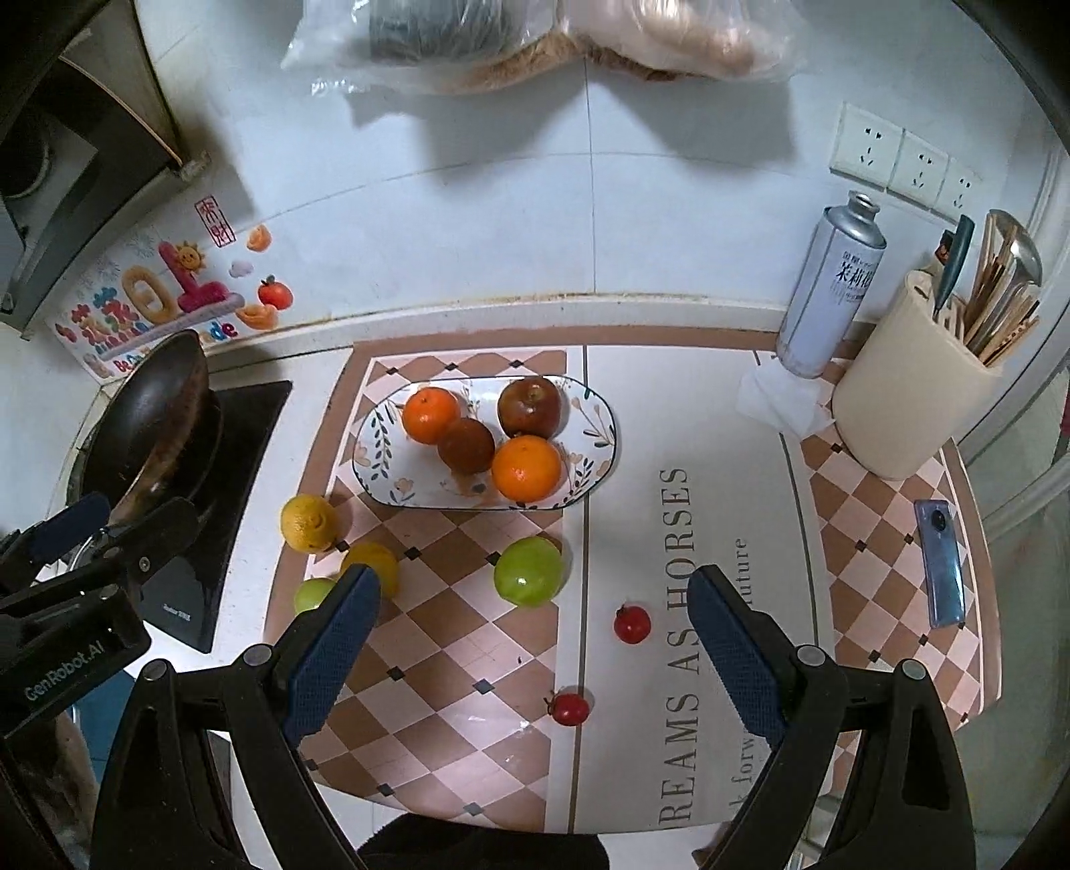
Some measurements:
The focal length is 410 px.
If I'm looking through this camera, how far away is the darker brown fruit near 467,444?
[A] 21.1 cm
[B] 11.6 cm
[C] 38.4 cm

[C] 38.4 cm

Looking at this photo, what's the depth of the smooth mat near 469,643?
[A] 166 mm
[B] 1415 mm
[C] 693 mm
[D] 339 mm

[D] 339 mm

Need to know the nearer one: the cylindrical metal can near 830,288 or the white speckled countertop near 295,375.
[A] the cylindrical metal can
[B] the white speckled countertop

[A] the cylindrical metal can

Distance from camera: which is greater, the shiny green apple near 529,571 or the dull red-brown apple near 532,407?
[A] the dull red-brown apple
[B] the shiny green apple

[A] the dull red-brown apple

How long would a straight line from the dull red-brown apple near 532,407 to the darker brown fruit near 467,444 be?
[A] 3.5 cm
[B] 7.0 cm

[B] 7.0 cm

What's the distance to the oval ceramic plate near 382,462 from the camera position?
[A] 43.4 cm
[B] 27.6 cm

[A] 43.4 cm

